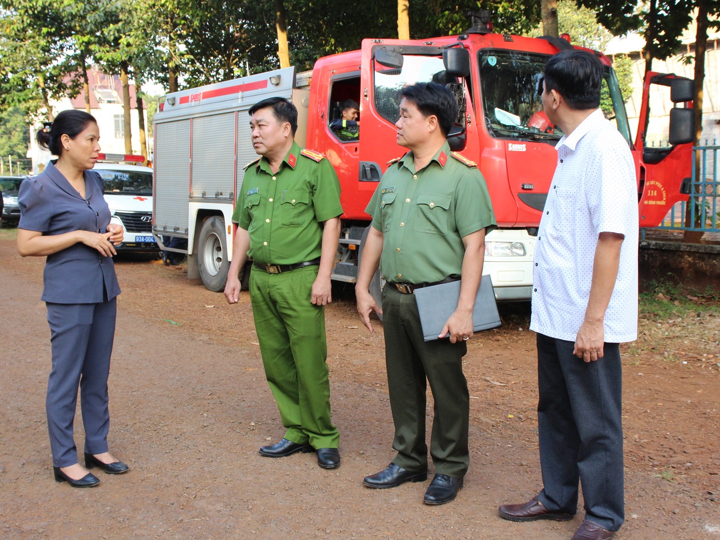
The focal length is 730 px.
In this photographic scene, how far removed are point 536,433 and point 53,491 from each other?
277 cm

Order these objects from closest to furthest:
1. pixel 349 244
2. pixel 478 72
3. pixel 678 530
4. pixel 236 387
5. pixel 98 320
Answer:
pixel 678 530, pixel 98 320, pixel 236 387, pixel 478 72, pixel 349 244

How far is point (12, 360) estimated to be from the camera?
20.9ft

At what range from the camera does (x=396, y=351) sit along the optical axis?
359 cm

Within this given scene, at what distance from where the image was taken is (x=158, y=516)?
3325 millimetres

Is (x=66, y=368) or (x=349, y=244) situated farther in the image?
(x=349, y=244)

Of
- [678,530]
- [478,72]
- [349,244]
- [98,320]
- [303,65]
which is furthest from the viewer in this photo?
[303,65]

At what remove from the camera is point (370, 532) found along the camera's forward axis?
3162 mm

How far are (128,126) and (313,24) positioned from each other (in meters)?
11.8

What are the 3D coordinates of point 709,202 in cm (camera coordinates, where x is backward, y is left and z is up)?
(-909, -440, 85)

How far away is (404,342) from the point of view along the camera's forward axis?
3551 millimetres

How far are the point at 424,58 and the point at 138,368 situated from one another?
3.79 metres

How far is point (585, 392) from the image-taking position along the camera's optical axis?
9.66ft

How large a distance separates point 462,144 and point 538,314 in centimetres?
363

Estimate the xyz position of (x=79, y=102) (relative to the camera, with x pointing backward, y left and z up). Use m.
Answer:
(-66.78, 25.75, 15.38)

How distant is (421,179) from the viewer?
345 cm

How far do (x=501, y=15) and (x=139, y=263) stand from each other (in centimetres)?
910

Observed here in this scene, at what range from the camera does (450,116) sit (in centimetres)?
343

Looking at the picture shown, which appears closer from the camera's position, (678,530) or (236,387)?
(678,530)

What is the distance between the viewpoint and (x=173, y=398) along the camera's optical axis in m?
5.25

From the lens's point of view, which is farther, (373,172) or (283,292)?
(373,172)

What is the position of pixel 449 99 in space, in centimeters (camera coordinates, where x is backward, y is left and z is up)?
(-341, -42, 80)

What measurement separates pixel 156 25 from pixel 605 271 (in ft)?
61.9
